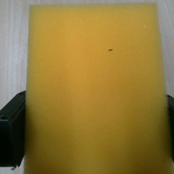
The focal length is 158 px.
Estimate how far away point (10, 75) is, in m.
0.146
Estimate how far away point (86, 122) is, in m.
0.073
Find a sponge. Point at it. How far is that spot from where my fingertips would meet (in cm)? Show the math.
Where the fingertips would meet: pixel (88, 95), depth ≈ 11.2 cm
Sponge: pixel (96, 90), depth ≈ 7.5 cm
Ahead = object depth − fingertip depth = 7.5 − 11.2 = -3.7 cm
Right of the fingertips ≈ 0.1 cm
Down from the fingertips ≈ -0.5 cm
Straight-line distance = √(ahead² + right² + down²) = √((-3.7)² + 0.1² + (-0.5)²) = 3.7 cm
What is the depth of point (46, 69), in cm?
7.7
